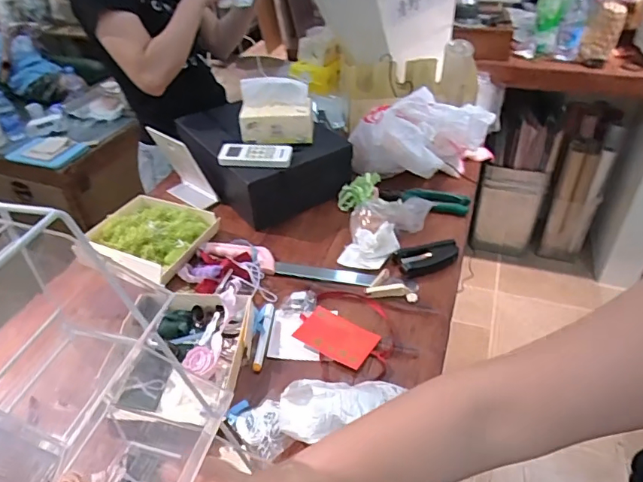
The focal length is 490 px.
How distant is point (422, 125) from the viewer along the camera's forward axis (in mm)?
958

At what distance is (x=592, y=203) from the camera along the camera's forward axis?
6.275 feet

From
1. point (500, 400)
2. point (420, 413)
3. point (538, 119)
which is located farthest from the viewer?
point (538, 119)

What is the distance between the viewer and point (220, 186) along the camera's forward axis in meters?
1.014

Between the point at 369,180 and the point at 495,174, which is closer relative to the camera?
the point at 369,180

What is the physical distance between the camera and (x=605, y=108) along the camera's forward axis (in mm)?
1792

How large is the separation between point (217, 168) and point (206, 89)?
0.322 metres

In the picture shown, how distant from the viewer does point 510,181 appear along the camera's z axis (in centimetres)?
187.3

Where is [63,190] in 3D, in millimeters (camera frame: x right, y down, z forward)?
(-994, -194, 1884)

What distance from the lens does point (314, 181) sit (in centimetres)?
97.0

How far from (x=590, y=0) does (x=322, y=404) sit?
1.385 metres

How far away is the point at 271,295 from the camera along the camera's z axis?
82.3 centimetres

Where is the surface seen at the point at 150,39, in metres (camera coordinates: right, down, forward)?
(-0.355, -0.417, 1.015)

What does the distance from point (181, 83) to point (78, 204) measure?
3.305ft

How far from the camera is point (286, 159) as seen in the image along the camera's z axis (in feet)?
3.041

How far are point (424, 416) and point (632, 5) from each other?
1.532 meters

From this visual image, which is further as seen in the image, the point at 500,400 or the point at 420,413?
the point at 420,413

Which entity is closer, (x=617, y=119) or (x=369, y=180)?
(x=369, y=180)

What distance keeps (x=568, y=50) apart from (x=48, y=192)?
6.193 ft

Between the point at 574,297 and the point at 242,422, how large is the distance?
65.84 inches

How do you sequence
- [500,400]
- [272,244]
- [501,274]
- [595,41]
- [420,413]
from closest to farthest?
[500,400] < [420,413] < [272,244] < [595,41] < [501,274]

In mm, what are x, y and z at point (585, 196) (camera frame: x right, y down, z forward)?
(1034, -173, 1901)

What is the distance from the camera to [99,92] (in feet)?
7.613
